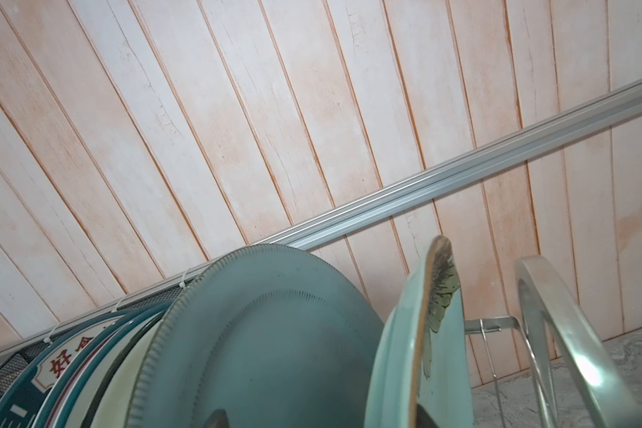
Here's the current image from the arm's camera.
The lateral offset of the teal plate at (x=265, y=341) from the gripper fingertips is 2.6 centimeters left.
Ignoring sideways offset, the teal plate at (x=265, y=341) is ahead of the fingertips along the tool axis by 7.5 centimeters.
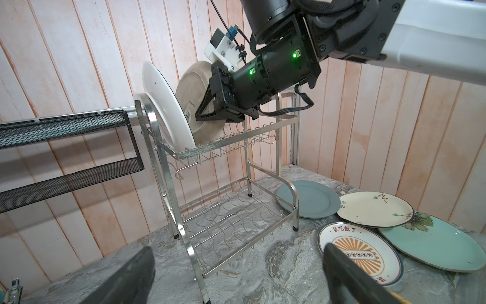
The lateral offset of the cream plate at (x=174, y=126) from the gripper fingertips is 10.3 centimeters left.
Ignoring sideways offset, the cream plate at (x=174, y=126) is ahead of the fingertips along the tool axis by 21.8 centimeters.
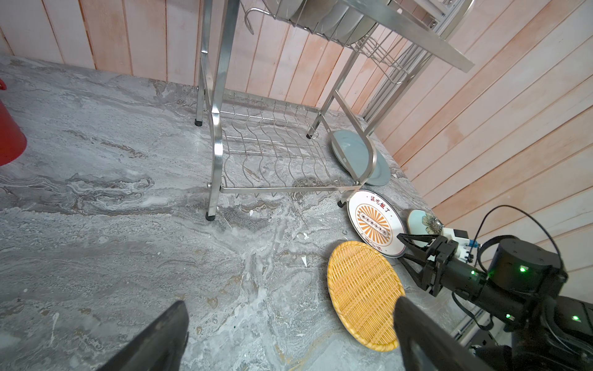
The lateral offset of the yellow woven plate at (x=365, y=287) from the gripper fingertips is 15.0 centimeters right.
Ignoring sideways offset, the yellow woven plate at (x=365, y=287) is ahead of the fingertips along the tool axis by 22.0 centimeters.
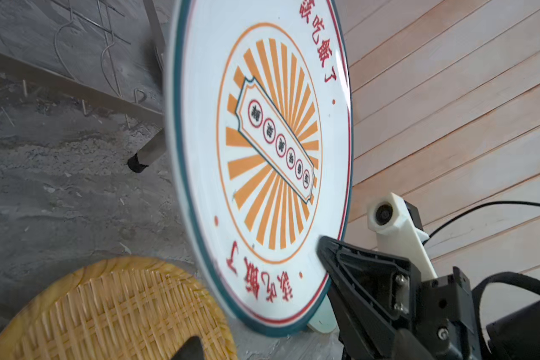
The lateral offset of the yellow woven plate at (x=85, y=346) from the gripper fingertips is 13.4 centimeters left.
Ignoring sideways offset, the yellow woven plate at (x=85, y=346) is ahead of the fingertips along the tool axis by 5.9 centimeters.
